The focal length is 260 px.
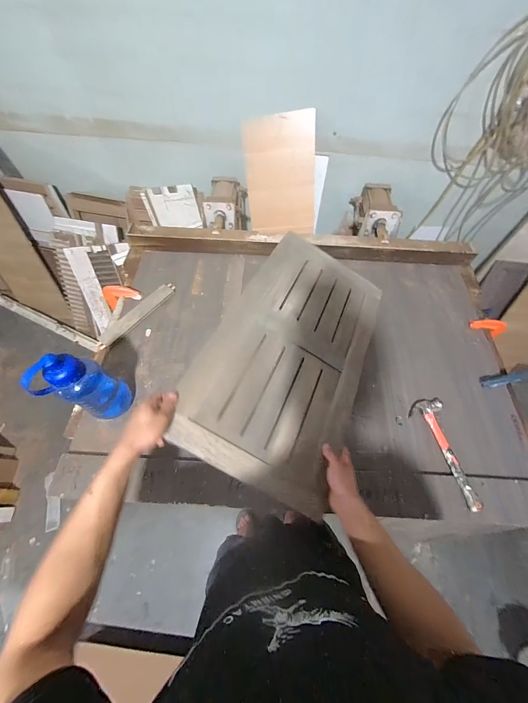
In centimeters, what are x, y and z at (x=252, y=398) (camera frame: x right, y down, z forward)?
(-2.5, 10.5, 58.8)

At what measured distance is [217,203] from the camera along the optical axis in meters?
1.102

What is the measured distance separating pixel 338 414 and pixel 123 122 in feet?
5.501

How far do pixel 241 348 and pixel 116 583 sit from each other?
3.938 feet

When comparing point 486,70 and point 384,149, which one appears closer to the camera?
point 486,70

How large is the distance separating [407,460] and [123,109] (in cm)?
186.7

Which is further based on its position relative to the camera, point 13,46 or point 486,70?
point 13,46

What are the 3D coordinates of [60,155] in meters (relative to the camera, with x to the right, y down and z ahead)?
(-1.028, -0.988, 1.318)

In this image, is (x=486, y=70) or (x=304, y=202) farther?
(x=304, y=202)

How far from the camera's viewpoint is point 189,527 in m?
1.215

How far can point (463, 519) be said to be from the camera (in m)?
0.587

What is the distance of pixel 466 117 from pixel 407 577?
4.663 ft

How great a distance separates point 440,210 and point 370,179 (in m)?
0.365

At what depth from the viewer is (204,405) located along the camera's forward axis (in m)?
0.537

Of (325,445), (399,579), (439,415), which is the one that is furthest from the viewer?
(439,415)

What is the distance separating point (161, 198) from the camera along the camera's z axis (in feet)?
4.186

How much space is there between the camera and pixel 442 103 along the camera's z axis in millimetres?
972

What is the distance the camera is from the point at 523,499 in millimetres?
602

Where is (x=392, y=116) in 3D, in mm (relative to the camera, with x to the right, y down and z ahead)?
(558, -1021, 1132)

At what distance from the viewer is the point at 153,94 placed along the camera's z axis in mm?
1237

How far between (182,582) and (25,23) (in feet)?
7.666

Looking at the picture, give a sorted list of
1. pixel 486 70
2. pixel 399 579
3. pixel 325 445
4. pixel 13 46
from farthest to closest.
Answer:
pixel 13 46, pixel 486 70, pixel 325 445, pixel 399 579

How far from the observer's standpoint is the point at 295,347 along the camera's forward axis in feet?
2.329
